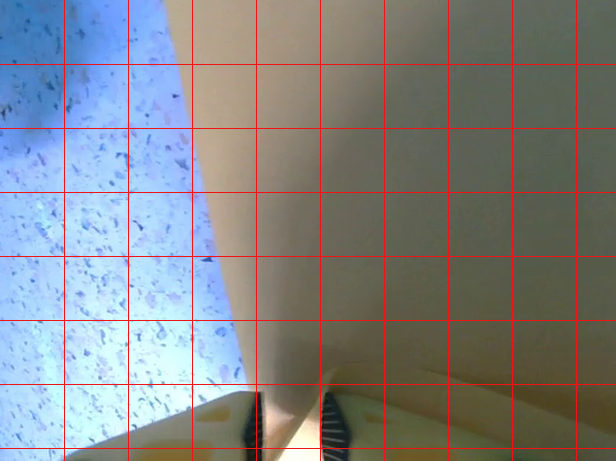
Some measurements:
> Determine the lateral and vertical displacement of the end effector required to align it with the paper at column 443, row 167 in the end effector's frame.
21 mm right and 52 mm up
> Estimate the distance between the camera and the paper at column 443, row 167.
roughly 67 mm
